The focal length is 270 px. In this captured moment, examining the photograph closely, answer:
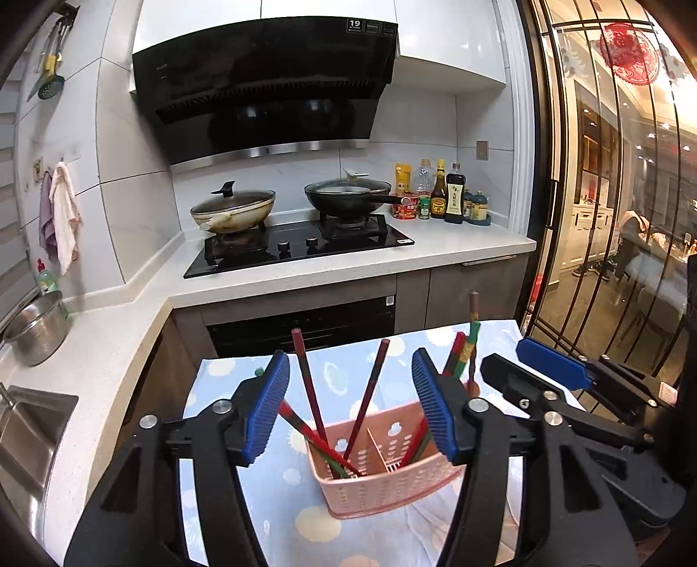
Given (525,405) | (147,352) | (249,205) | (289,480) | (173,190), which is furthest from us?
(173,190)

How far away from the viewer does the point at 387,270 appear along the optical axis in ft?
2.509

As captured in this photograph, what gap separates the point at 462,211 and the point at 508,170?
0.294 metres

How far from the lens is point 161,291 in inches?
25.43

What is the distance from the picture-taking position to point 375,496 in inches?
8.11

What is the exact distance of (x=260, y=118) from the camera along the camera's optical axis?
861mm

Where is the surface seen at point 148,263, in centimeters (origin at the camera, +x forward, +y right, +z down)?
(72.1, -67.7, -6.7)

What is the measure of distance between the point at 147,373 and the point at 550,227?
1.405m

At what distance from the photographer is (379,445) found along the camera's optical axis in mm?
259

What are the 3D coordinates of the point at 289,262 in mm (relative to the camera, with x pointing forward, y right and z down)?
(778, -176, -60)

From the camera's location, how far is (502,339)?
51.1 cm

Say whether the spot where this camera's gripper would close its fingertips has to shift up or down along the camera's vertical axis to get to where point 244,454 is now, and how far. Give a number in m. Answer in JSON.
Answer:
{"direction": "down", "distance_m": 0.018}

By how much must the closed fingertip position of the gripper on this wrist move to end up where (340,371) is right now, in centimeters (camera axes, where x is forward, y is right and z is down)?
(32.7, -1.6, 12.1)

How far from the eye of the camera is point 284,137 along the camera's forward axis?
96.6 cm

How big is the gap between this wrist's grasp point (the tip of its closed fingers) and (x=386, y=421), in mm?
155

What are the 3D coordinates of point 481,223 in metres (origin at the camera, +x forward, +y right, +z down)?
(1.084, 0.595, -0.270)

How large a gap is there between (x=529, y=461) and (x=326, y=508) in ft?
0.958

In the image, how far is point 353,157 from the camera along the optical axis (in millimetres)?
1147

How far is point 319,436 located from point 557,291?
8.937 ft

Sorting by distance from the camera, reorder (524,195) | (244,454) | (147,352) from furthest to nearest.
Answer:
(524,195) → (147,352) → (244,454)

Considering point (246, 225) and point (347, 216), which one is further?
point (347, 216)

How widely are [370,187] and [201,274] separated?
2.029ft

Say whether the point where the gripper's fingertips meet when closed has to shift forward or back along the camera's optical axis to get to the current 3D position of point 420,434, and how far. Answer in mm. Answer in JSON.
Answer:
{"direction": "forward", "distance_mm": 110}

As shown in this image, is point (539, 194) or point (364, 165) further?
point (364, 165)

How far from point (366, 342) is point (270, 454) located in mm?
281

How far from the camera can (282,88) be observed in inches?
28.45

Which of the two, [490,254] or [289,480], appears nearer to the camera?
[289,480]
